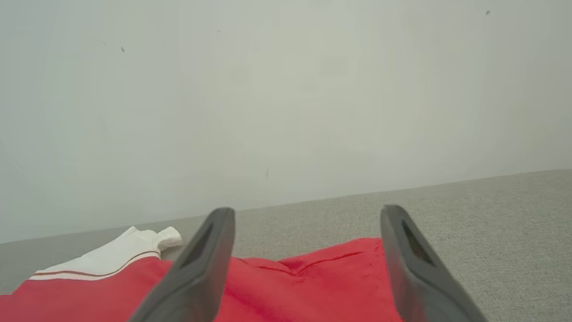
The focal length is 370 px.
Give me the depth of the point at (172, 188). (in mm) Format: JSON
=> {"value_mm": 697}
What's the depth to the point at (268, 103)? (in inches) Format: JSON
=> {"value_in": 24.6}
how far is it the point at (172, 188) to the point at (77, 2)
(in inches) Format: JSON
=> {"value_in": 12.9}
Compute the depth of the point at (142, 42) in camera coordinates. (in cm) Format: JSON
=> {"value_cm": 63.2}
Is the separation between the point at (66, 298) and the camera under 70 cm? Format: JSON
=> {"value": true}
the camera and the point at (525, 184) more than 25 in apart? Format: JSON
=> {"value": false}
